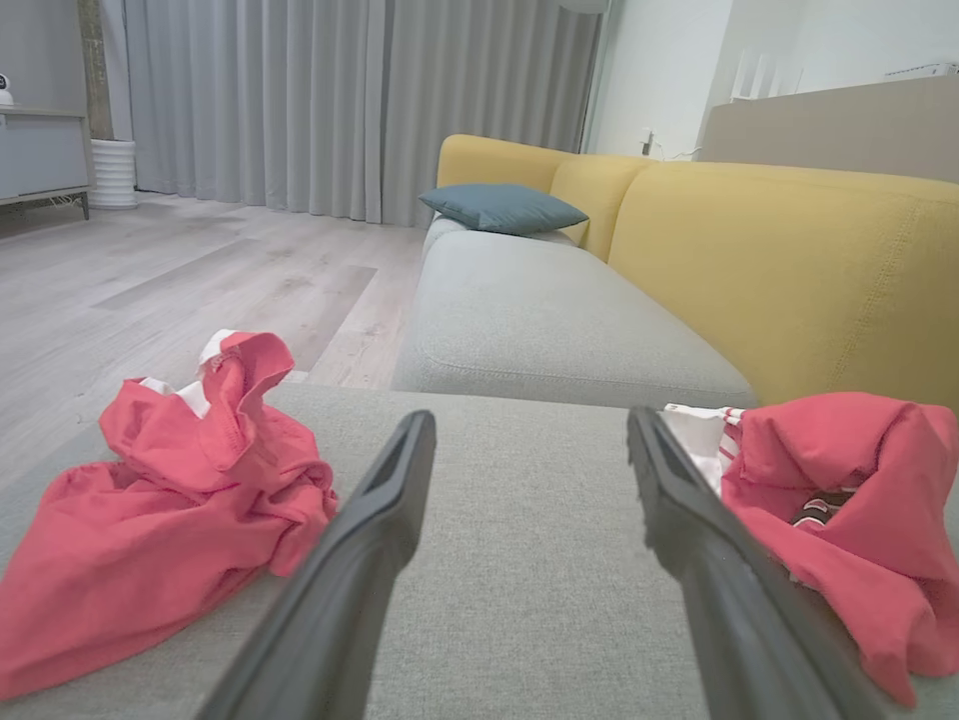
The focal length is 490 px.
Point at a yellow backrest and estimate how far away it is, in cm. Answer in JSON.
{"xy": [853, 278], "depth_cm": 66.4}
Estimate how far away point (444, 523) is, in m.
0.310
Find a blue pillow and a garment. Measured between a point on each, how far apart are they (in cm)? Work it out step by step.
Blue pillow: at (498, 208), depth ≈ 167.6 cm
Garment: at (844, 463), depth ≈ 28.8 cm
Gap across the image ≈ 70.7 cm
Depth gap = 167.6 - 28.8 = 138.8 cm
Total distance = sqrt(gap across the image^2 + depth gap^2) = sqrt(70.7^2 + 138.8^2) = 155.8 cm
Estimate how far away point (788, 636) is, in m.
0.057
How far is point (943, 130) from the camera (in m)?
0.869
